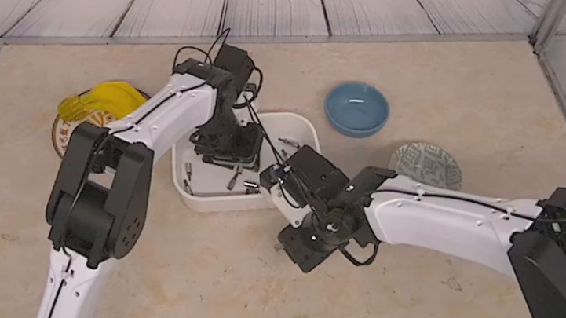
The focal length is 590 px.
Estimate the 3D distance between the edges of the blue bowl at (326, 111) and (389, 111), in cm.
11.5
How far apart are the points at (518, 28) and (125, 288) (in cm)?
95.1
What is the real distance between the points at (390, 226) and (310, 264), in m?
0.205
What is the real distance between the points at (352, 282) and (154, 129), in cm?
44.1
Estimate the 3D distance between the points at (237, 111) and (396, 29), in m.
0.480
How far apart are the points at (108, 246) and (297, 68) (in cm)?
66.8
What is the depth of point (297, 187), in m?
0.743
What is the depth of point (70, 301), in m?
0.629
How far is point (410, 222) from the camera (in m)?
0.598
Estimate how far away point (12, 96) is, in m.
1.145
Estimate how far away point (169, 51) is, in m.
1.227
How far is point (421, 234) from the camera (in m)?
0.591
